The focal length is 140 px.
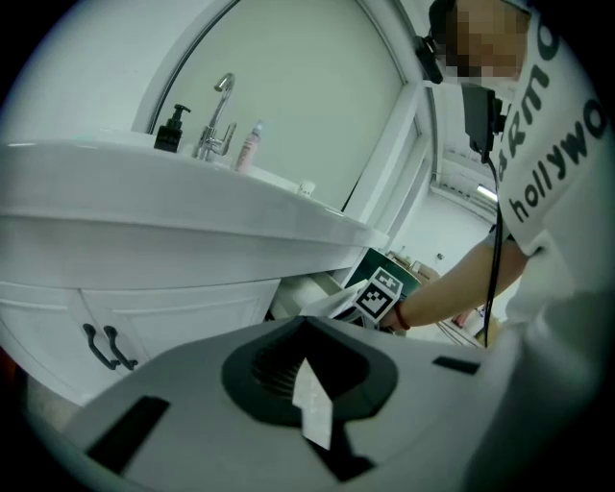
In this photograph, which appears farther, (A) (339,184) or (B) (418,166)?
(B) (418,166)

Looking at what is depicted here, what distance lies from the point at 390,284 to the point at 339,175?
112.7cm

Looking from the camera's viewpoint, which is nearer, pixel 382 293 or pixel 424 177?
pixel 382 293

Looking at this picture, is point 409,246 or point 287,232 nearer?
point 287,232

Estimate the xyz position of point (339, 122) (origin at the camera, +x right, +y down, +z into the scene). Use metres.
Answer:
(0.235, -0.894, 0.834)

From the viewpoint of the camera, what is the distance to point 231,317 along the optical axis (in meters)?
0.222

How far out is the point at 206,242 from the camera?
5.20 inches

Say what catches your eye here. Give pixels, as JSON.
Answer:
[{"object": "faucet", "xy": [219, 114]}, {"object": "dark soap bottle", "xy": [172, 128]}, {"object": "drawer", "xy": [306, 287]}]

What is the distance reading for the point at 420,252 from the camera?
10.225 ft

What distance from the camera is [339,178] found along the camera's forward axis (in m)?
1.162

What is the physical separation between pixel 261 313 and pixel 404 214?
3.053 meters

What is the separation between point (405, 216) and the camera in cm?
246.1

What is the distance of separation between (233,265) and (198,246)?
0.053 metres

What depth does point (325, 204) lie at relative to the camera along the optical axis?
1.228 m

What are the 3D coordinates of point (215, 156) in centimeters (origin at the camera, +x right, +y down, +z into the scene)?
(-29.1, -29.3, 37.4)

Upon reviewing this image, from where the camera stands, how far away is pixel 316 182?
1031 millimetres

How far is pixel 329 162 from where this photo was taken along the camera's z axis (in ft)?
3.268

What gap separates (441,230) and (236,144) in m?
4.280
